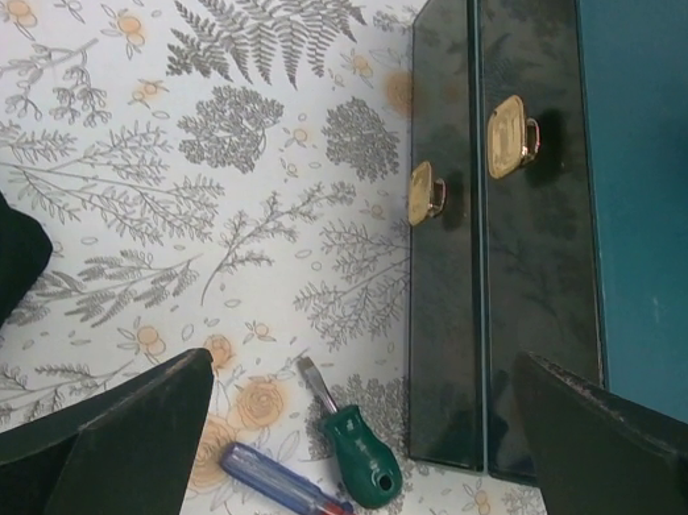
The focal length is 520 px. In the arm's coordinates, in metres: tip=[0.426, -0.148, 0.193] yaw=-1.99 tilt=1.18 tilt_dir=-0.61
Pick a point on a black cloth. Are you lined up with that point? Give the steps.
Black cloth: pixel (3, 249)
Going straight down, the gripper lands at: (243, 398)
Offset right in the image ≈ -0.126 m
Offset up in the image ≈ 0.066 m
Image right, in the arm's axes = (cos(yaw), sin(yaw)) = (cos(-1.99), sin(-1.99)) = (-0.407, -0.913)
Image up, in the arm's axes = (-sin(yaw), cos(yaw)) = (0.913, -0.407)
Move = offset right × image right + offset up × image up = -0.126 × (-0.407, -0.913) + 0.066 × (0.913, -0.407) = (0.112, 0.088) m
New position = tip + move = (0.426, -0.148) + (0.112, 0.088) = (0.538, -0.060) m
Distance to move = √(0.112² + 0.088²) = 0.142 m
Lined up (within 0.02 m)? 0.142 ≥ 0.02, so no
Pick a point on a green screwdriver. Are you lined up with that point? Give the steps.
Green screwdriver: pixel (372, 478)
Going straight down, the gripper lands at: (243, 398)
Offset right in the image ≈ 0.069 m
Offset up in the image ≈ -0.044 m
Image right, in the arm's axes = (cos(yaw), sin(yaw)) = (cos(-1.99), sin(-1.99)) = (-0.407, -0.913)
Image up, in the arm's axes = (-sin(yaw), cos(yaw)) = (0.913, -0.407)
Move = offset right × image right + offset up × image up = 0.069 × (-0.407, -0.913) + (-0.044) × (0.913, -0.407) = (-0.068, -0.045) m
New position = tip + move = (0.426, -0.148) + (-0.068, -0.045) = (0.358, -0.193) m
Distance to move = √((-0.068)² + (-0.045)²) = 0.082 m
Lined up (within 0.02 m)? 0.082 ≥ 0.02, so no
